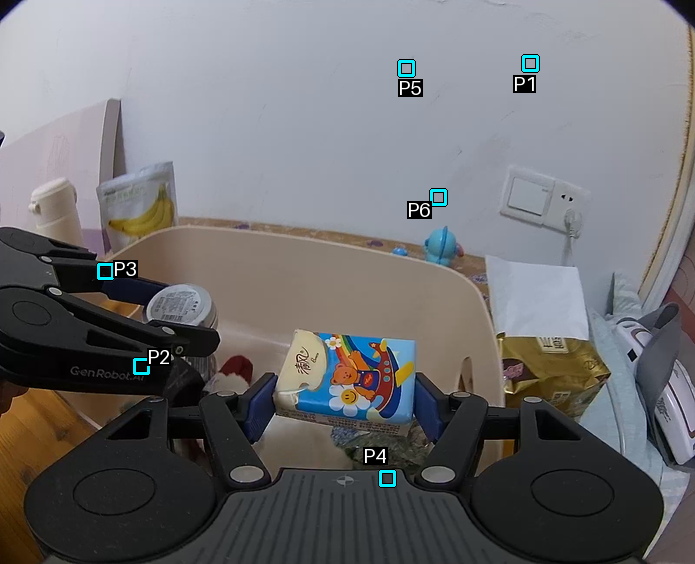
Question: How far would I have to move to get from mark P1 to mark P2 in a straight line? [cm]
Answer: 59.2 centimeters.

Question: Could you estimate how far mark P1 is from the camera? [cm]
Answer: 33.6 centimeters.

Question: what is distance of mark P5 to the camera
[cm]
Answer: 39.3 centimeters.

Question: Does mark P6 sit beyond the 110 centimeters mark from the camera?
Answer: Nope.

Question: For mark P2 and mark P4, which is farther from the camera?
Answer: Mark P2.

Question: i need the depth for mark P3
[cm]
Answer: 16.2 centimeters.

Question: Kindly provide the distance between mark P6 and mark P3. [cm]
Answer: 48.5 centimeters.

